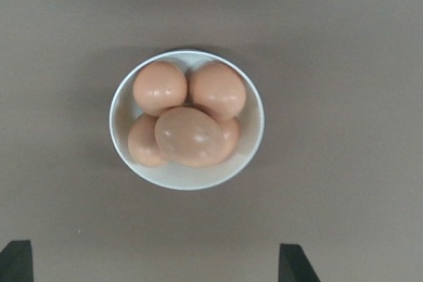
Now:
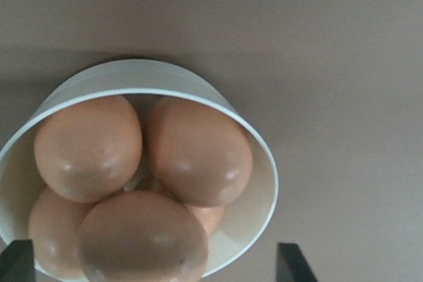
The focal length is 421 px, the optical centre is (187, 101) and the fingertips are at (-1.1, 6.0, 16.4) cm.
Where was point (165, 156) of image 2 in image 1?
[199, 93]
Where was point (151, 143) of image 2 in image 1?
[192, 88]
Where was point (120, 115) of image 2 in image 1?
[174, 69]
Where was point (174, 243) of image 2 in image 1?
[203, 129]
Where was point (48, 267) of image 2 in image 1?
[139, 161]
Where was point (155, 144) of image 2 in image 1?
[194, 88]
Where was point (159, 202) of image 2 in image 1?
[196, 112]
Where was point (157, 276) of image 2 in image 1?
[194, 148]
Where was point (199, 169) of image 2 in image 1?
[217, 97]
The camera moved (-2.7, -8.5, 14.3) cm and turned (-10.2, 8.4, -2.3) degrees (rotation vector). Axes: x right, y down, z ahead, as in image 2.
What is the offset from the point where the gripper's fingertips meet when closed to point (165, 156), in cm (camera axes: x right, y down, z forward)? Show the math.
Match in image 1: (199, 93)
Lens distortion: small
Without the rotation = (199, 93) rotated by (10.2, -8.4, 2.3) degrees = (138, 16)
Shift in y = 16 − 156 = -140 px
Pixels from centre = 16 − 101 = -85 px
Depth = (focal length × move down − pixels from centre × move ahead) ÷ shift = (421 × (-8.5) − (-85) × 14.3) ÷ (-140) = (-3578.5 − (-1215.5)) ÷ (-140) = -2363 ÷ (-140) = 16.9 cm
Right of the camera = (x − centre x) × depth ÷ focal length = (165 − 187) × 16.9 ÷ 421 = -0.9 cm
Down from the camera = (y − centre y) × depth ÷ focal length = (156 − 101) × 16.9 ÷ 421 = 2.2 cm
From the fingertips = (right, down, depth) − fingertips = (-0.9, 2.2, 16.9) − (-1.1, 6.0, 16.4) = (0.2, -3.8, 0.5) cm
Between the fingers? no
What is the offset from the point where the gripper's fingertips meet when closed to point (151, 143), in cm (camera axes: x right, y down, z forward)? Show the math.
Match in image 1: (192, 88)
Lens distortion: small
Without the rotation = (192, 88) rotated by (10.2, -8.4, 2.3) degrees = (131, 10)
Shift in y = 10 − 143 = -133 px
Pixels from centre = 10 − 101 = -91 px
Depth = (focal length × move down − pixels from centre × move ahead) ÷ shift = (421 × (-8.5) − (-91) × 14.3) ÷ (-133) = (-3578.5 − (-1301.3)) ÷ (-133) = -2277.2 ÷ (-133) = 17.1 cm
Right of the camera = (x − centre x) × depth ÷ focal length = (151 − 187) × 17.1 ÷ 421 = -1.5 cm
Down from the camera = (y − centre y) × depth ÷ focal length = (143 − 101) × 17.1 ÷ 421 = 1.7 cm
From the fingertips = (right, down, depth) − fingertips = (-1.5, 1.7, 17.1) − (-1.1, 6.0, 16.4) = (-0.4, -4.3, 0.7) cm
Between the fingers? no
